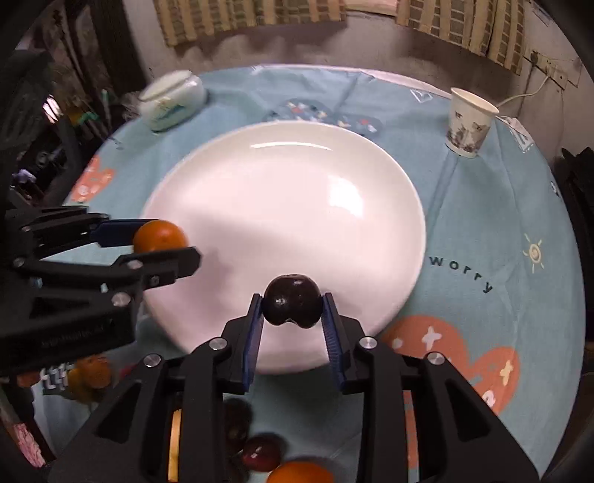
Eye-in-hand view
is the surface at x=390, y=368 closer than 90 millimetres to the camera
yes
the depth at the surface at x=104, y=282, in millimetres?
Depth: 65 millimetres.
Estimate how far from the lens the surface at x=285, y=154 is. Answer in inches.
I'd estimate 9.5 inches.
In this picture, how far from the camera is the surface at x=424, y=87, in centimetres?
About 31.5 centimetres from the camera.
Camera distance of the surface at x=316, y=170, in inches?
I'd estimate 9.0 inches.
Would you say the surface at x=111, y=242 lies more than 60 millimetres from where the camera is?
yes
